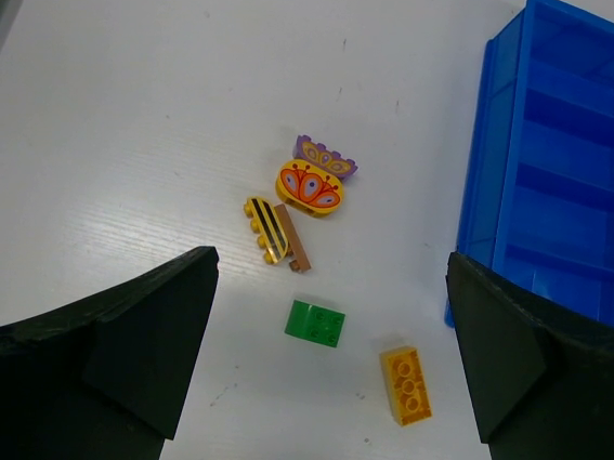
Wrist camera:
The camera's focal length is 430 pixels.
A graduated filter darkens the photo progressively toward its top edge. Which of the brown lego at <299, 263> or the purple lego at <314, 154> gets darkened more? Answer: the purple lego
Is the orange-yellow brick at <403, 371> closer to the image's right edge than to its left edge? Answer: yes
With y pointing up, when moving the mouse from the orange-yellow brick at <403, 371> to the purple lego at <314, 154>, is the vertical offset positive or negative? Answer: positive
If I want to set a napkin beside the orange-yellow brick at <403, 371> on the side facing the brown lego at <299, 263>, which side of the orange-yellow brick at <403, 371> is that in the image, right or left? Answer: left
